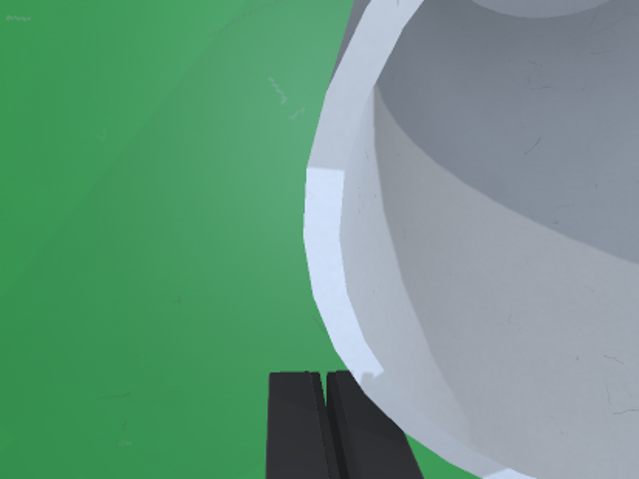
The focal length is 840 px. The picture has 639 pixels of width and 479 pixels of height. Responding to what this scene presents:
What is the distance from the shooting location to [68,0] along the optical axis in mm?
166

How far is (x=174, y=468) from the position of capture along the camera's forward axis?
256mm

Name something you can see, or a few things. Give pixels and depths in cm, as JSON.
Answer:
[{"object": "cup", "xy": [611, 207], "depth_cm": 12.5}]

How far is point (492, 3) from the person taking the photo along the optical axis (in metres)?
0.162

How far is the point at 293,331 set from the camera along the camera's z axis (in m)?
0.218

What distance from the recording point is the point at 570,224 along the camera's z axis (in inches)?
4.81

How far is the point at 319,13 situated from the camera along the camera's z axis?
167mm

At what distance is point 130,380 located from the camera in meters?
0.232

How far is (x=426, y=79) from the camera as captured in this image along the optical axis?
127mm
